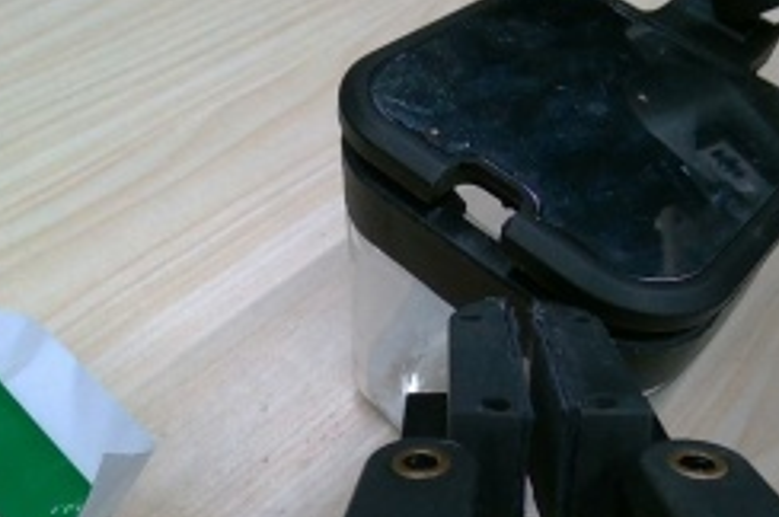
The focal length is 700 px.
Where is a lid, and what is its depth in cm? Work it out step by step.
Pixel: (573, 100)
Edges: (452, 17), (773, 238)
Apparent size = √((773 − 452)² + (238 − 17)²) = 390 px
True size ≈ 7.2 cm
Depth = focal length × true size / apparent size = 700 × 7.2 / 390 = 12.9 cm
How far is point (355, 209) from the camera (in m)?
0.122
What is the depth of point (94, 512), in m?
0.097
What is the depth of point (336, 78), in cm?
25.7
